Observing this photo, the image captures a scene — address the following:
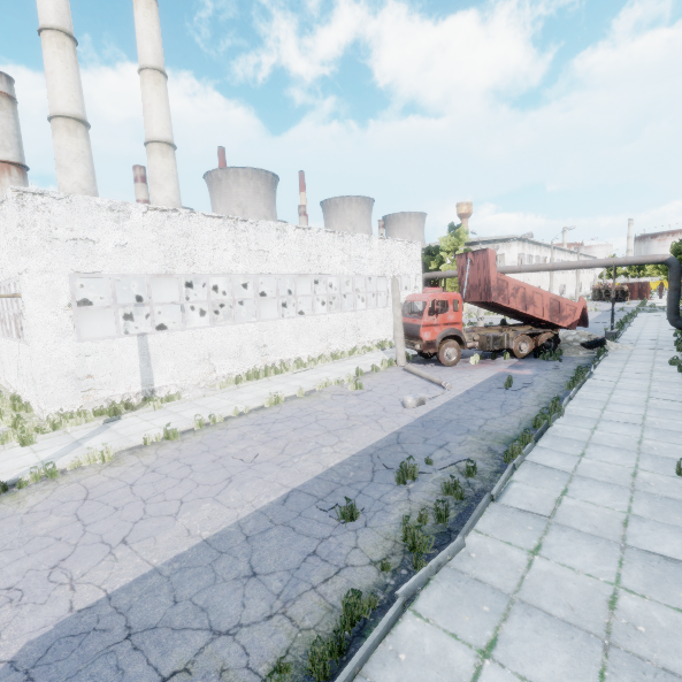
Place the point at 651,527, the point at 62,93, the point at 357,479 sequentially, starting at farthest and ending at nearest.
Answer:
the point at 62,93
the point at 357,479
the point at 651,527

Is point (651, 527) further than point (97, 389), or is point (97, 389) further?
point (97, 389)

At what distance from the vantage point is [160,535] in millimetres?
6540

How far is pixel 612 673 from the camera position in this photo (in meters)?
3.83

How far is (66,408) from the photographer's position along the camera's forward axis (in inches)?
528

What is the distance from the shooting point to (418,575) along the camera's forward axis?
511 centimetres

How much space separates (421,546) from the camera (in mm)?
5620

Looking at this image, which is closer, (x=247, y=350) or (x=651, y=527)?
(x=651, y=527)

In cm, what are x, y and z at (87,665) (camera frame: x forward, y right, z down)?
(428, -288, 370)

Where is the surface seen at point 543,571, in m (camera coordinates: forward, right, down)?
(5.23, 2.88, 3.27)

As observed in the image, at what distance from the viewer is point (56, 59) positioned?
91.0 ft

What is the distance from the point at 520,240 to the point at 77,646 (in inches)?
2140

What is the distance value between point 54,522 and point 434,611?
7045 millimetres

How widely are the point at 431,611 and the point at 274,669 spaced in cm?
199

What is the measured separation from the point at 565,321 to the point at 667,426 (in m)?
10.8

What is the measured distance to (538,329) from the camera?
2007 cm

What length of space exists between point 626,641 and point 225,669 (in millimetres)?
4504

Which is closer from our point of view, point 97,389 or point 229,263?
point 97,389

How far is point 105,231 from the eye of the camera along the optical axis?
1400cm

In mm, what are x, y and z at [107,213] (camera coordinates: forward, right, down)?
(14024, -8835, -4842)

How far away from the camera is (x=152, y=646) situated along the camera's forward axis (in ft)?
14.6

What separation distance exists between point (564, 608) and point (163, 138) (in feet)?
134

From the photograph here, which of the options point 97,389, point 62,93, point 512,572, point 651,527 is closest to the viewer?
point 512,572
